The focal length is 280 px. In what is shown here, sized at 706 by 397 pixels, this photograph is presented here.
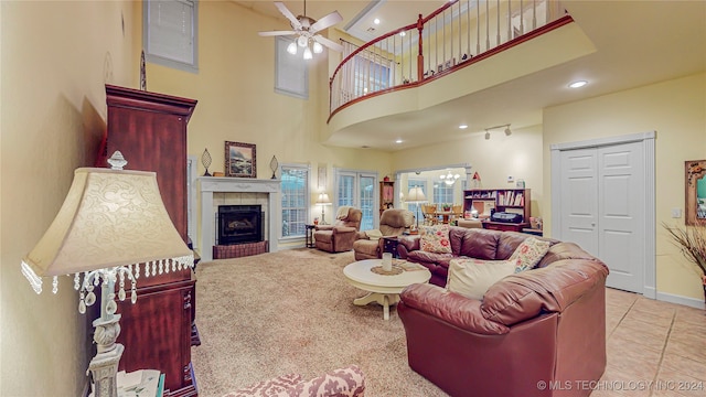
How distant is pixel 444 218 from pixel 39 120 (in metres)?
7.89

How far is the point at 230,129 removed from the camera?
615 centimetres

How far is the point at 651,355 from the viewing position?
91.0 inches

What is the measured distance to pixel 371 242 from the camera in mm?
5168

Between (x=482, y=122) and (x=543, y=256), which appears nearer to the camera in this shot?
(x=543, y=256)

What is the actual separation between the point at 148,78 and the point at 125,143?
4.97m

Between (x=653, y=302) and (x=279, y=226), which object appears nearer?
(x=653, y=302)

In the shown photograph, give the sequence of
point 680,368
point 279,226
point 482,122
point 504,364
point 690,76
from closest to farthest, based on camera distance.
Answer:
point 504,364 → point 680,368 → point 690,76 → point 482,122 → point 279,226

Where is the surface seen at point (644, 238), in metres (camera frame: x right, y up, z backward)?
(3.81, -0.53, -3.68)

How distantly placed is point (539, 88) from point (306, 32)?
3.43 m

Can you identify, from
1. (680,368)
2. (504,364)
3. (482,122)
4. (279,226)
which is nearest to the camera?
(504,364)

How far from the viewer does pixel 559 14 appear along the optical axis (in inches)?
124

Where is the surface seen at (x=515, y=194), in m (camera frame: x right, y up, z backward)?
(3.39, 0.08, -5.86)

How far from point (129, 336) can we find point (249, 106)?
572 cm

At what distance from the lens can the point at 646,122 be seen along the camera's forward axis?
3656 mm

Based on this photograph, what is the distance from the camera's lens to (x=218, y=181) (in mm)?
5855

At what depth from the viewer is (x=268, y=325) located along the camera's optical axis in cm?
283

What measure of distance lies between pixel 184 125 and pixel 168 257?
3.90 ft

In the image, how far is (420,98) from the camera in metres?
4.58

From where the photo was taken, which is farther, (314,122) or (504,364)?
(314,122)

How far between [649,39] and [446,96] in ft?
6.81

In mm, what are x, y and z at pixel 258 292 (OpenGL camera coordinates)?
(-1273, -1273, -3797)

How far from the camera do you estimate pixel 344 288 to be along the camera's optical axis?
13.0ft
